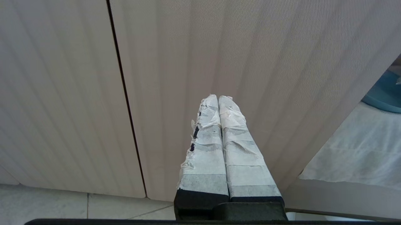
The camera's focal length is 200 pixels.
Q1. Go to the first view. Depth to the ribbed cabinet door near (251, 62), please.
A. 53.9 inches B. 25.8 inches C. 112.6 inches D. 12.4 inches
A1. D. 12.4 inches

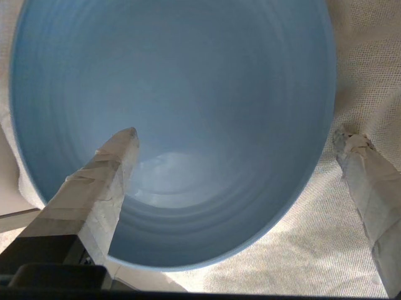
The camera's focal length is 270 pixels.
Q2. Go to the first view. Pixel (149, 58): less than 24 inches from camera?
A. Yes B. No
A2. A. Yes

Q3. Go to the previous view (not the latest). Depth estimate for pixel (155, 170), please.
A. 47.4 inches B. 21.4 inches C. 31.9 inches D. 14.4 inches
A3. B. 21.4 inches

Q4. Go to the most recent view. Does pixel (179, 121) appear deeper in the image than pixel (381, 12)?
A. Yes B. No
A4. A. Yes

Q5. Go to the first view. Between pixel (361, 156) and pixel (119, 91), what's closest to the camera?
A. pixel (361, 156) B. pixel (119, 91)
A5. B. pixel (119, 91)

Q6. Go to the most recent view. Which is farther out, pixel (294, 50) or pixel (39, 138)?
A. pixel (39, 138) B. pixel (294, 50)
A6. A. pixel (39, 138)

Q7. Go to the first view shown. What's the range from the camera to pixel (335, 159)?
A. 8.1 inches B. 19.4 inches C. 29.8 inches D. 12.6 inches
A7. B. 19.4 inches

